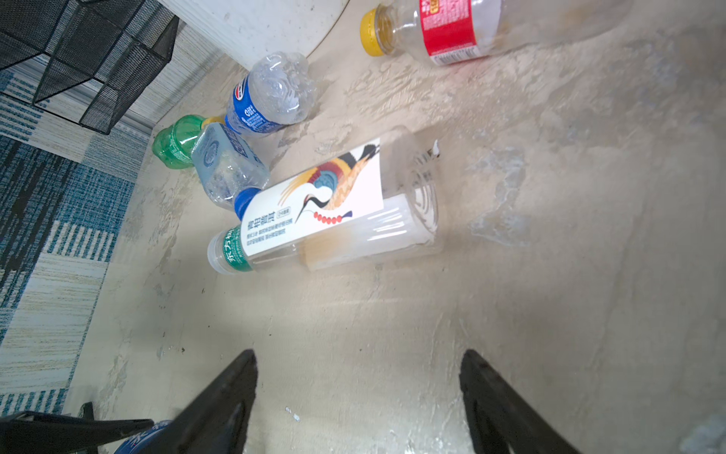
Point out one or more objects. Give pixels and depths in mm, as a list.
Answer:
- crane-label bottle (314, 204): 143 mm

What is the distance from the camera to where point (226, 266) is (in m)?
0.222

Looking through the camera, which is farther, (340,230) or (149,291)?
(149,291)

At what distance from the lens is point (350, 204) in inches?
4.97

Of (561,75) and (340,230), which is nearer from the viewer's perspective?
(340,230)

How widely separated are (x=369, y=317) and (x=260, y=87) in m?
0.213

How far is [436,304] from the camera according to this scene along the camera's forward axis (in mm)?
154

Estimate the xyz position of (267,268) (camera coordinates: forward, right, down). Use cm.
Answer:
(25.3, -9.1, 4.1)

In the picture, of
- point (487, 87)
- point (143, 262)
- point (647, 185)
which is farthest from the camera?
point (143, 262)

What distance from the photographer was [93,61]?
51.8 centimetres

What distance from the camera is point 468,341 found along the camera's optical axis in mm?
139

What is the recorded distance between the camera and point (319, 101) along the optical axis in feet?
0.926

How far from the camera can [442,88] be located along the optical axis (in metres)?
0.195

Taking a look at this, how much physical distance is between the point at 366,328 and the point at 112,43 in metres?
0.710

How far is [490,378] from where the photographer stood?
7.8 centimetres

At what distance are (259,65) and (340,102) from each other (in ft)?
0.261

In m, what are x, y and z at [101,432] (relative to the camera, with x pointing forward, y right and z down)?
(0.169, -0.170, 0.129)

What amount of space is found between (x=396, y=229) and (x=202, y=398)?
8.8 centimetres
